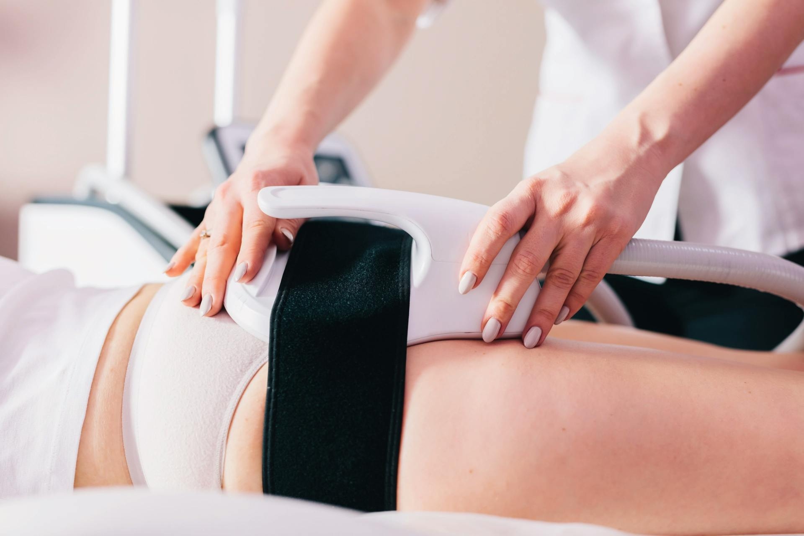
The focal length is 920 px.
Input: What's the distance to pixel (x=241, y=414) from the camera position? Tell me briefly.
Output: The depth of pixel (x=241, y=414) is 24.9 in.
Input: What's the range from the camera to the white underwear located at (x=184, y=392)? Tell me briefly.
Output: In this image, the depth of the white underwear located at (x=184, y=392) is roughly 25.2 in.
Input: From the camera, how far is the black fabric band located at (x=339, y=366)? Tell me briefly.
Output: The camera sees the black fabric band located at (x=339, y=366) at a depth of 24.3 in.
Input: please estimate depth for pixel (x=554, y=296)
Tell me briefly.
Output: The range from the camera to pixel (x=554, y=296) is 26.3 in.
